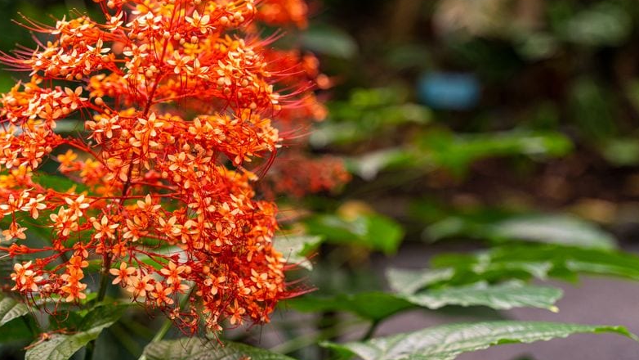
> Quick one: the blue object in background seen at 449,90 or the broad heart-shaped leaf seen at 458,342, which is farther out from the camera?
the blue object in background
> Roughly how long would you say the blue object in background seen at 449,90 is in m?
0.16 meters
